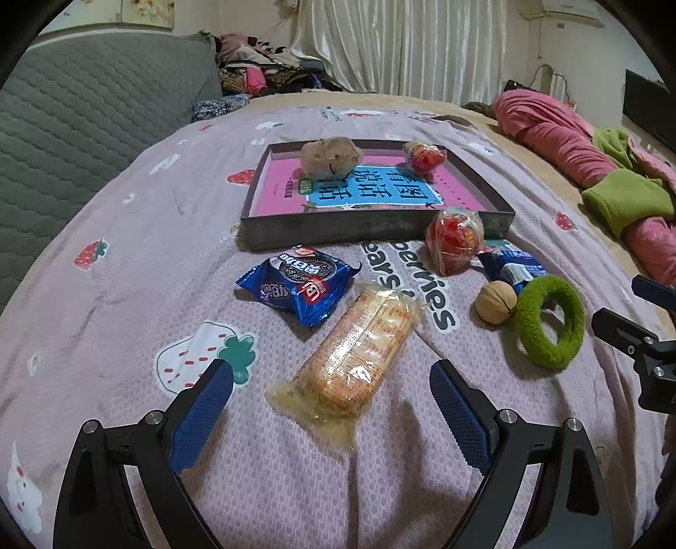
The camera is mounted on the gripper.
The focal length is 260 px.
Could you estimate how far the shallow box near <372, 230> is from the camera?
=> 24.6 centimeters
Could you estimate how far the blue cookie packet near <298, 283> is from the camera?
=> 17.8 centimeters
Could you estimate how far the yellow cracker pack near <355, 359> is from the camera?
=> 13.2 centimeters
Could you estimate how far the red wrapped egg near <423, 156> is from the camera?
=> 31.8 centimeters
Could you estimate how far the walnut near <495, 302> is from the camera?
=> 15.9 centimeters
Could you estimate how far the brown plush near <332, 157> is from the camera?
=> 29.8 centimeters
